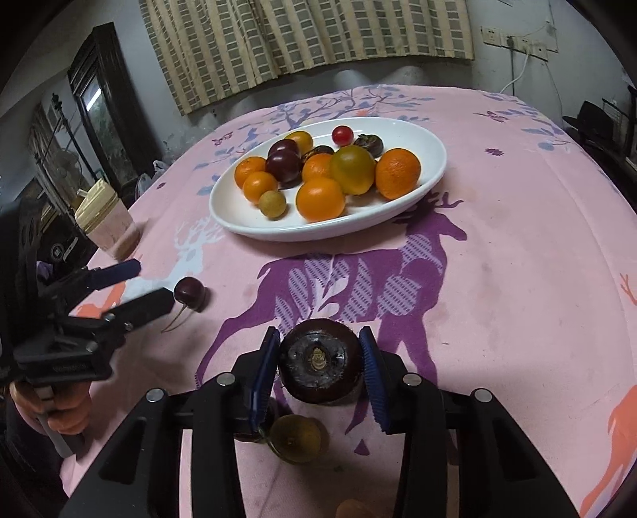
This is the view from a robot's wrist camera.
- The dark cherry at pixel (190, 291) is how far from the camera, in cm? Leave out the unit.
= 17.7
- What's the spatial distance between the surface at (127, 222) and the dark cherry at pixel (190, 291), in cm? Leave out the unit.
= 24.4
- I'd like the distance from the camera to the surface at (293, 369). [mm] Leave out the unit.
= 107
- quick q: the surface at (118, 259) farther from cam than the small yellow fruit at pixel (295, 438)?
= yes
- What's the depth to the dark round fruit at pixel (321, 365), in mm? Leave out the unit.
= 107
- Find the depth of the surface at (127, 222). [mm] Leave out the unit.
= 290
